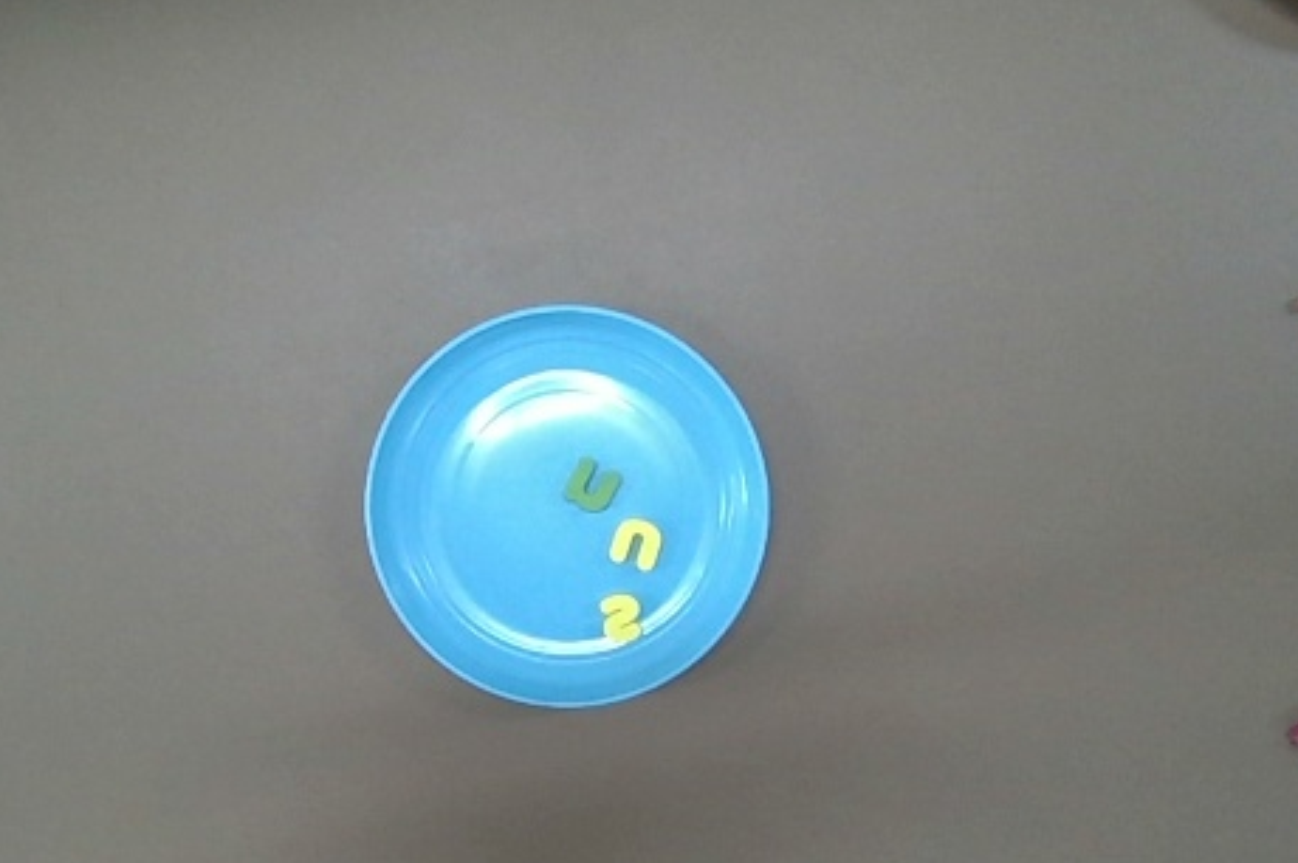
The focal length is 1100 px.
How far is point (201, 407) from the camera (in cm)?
56.0
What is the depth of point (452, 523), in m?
0.556
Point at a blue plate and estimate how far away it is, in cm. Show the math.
Location: (562, 475)
Edges: (425, 364), (708, 647)
Size in pixels = sqrt((708 - 425)^2 + (647 - 364)^2) = 400 px
Physical size: about 19.7 cm
Depth = focal length * physical size / size in pixels = 1100 * 19.7 / 400 = 54.2 cm
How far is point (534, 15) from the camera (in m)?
0.543
